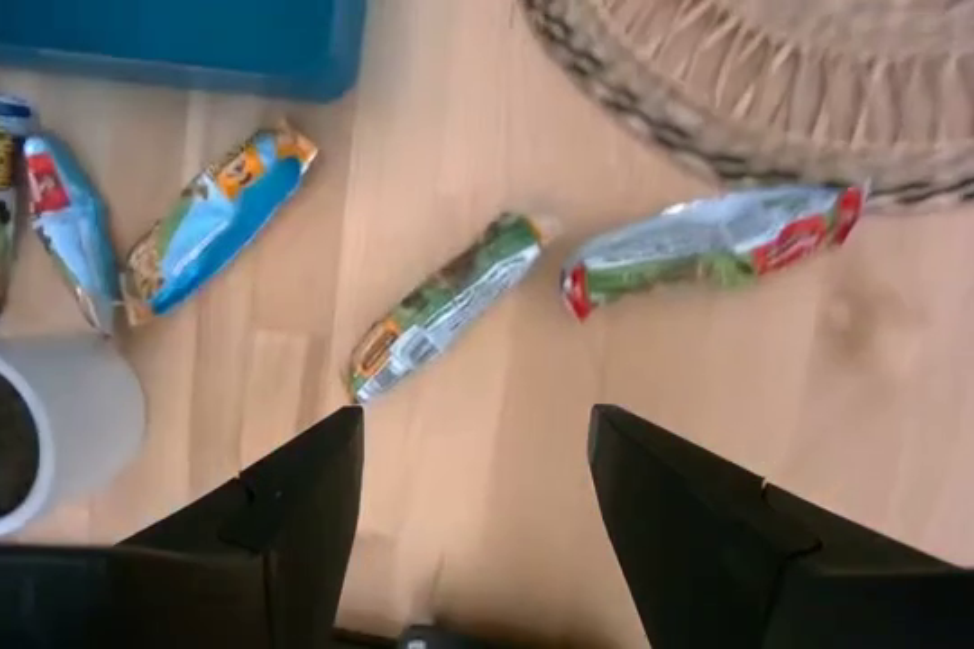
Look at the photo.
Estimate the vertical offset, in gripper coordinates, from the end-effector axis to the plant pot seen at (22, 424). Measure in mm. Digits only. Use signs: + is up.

-77

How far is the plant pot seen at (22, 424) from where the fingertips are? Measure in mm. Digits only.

248

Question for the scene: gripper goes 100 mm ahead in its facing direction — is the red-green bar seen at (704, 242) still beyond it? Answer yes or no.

Yes.

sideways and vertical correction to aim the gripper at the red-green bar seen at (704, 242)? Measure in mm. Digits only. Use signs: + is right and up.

[+124, +3]

